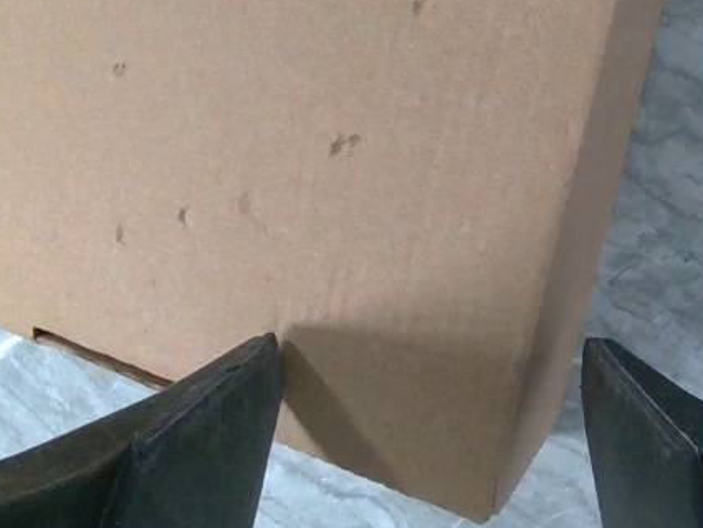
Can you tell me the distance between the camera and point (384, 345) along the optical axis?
14.3 centimetres

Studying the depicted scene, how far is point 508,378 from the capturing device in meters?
0.131

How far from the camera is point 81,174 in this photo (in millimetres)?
175

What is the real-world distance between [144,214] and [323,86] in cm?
5.3

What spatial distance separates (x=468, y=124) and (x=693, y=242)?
0.077m

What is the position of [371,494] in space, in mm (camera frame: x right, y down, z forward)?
(7, 71, 222)

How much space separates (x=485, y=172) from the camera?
128 millimetres

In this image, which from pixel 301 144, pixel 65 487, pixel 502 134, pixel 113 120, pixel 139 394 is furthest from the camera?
pixel 139 394

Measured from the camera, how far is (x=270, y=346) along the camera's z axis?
0.470ft

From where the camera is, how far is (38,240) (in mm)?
184

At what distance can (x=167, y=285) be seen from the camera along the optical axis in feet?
0.548

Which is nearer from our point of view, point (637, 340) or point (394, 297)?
point (394, 297)

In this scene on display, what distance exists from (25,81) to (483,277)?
119 millimetres

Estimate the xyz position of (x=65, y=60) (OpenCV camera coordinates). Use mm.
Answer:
(-64, -46, 173)

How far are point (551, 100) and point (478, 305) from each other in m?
0.039

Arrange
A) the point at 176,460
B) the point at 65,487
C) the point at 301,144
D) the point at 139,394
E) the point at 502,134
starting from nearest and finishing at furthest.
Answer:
the point at 65,487 < the point at 176,460 < the point at 502,134 < the point at 301,144 < the point at 139,394

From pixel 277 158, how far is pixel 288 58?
2.0cm

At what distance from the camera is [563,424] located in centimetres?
19.0

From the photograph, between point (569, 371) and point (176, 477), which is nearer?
point (176, 477)

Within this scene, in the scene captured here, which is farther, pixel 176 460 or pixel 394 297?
pixel 394 297

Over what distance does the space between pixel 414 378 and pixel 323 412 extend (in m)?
0.023

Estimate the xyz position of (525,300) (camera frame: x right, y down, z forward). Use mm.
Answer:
(32, 7, 128)

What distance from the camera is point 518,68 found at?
0.123 metres
